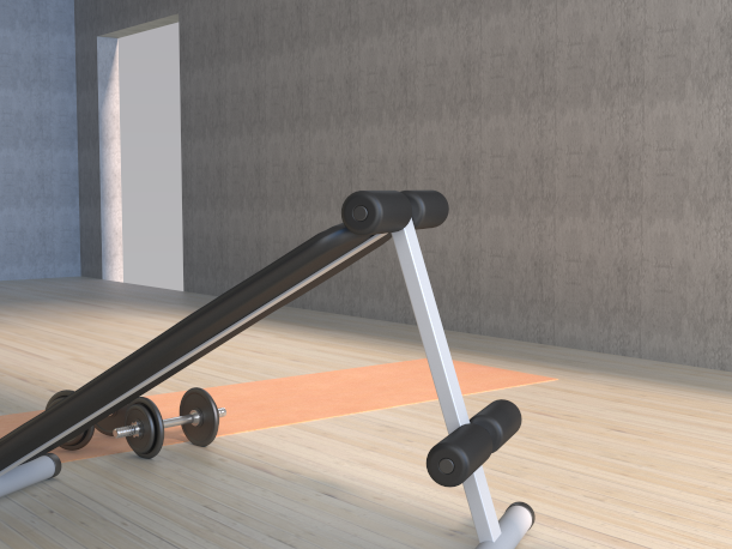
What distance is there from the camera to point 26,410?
3.64 m

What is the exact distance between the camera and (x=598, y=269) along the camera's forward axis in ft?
16.0

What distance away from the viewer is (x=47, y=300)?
7.35 metres

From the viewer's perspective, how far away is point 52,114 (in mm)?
9183

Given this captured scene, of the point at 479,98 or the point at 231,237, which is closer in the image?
the point at 479,98

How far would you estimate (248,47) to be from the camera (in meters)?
7.08

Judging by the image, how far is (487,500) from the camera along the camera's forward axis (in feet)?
6.90

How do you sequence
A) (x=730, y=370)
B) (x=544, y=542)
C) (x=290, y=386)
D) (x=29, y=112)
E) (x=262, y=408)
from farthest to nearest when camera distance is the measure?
1. (x=29, y=112)
2. (x=730, y=370)
3. (x=290, y=386)
4. (x=262, y=408)
5. (x=544, y=542)

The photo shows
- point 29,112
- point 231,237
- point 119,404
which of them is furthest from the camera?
point 29,112

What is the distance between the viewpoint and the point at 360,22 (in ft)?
20.1

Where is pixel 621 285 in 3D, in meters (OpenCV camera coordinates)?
(1.14, 0.05, 4.77)

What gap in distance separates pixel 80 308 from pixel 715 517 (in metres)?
5.12

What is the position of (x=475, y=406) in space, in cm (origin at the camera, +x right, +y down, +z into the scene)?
(38, 46, 368)

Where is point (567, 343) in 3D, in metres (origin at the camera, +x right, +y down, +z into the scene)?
(0.95, 0.33, 5.04)

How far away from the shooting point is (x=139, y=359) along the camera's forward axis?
216cm

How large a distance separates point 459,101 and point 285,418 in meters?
2.57

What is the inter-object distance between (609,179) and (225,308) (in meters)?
3.07

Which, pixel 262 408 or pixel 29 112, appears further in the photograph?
pixel 29 112

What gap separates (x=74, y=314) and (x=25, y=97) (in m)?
3.30

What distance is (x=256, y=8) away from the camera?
22.9 ft

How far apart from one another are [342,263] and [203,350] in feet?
1.31

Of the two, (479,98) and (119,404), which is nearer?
(119,404)

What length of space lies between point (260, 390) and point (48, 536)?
1.71 meters
